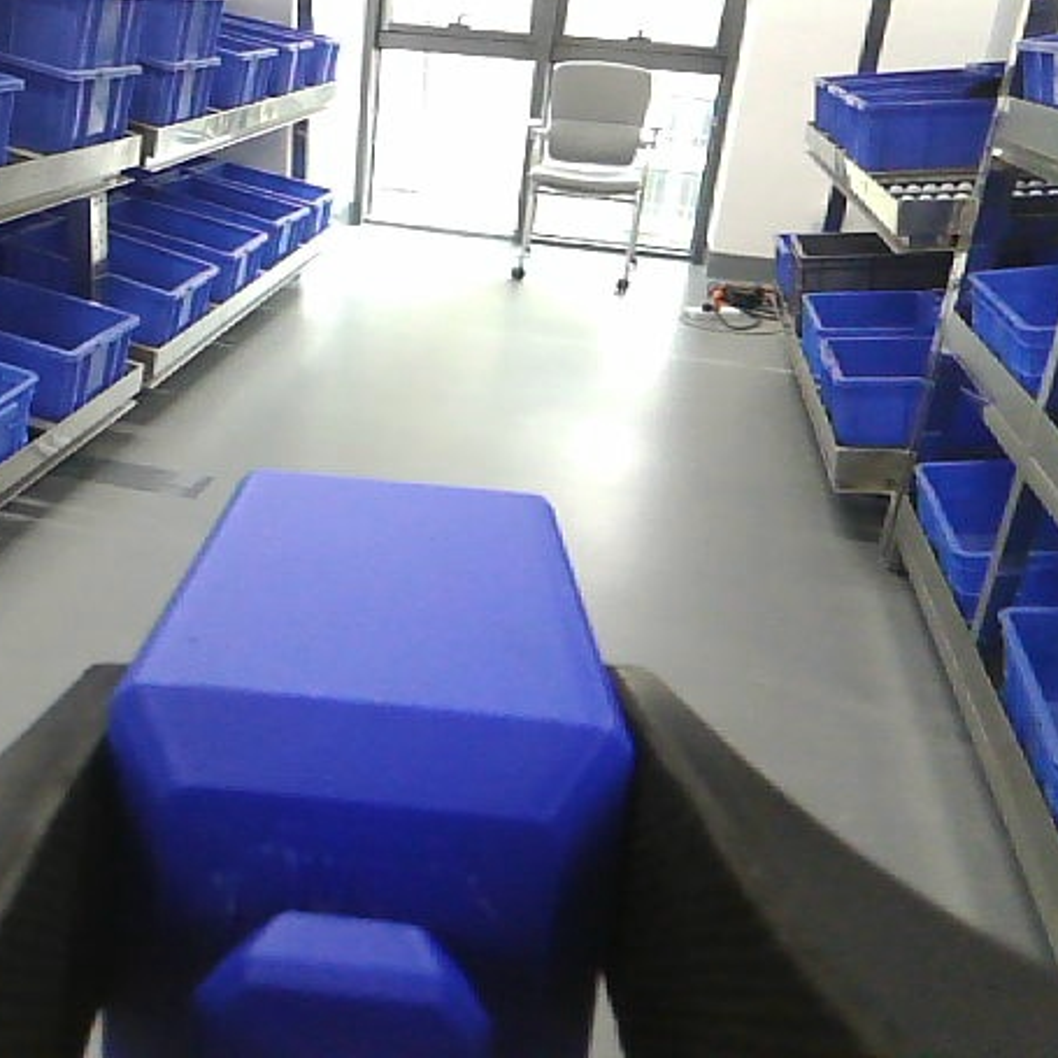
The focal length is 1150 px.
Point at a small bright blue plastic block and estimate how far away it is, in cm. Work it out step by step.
Position in the image: (319, 987)
Opposite edges: (203, 985), (468, 985)
Apparent size = 468 - 203 = 265 px
Physical size: about 2.0 cm
Depth = focal length * physical size / apparent size = 1150 * 2.0 / 265 = 8.7 cm
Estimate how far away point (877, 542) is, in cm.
261.6
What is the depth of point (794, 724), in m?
1.945
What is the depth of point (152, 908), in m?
0.108
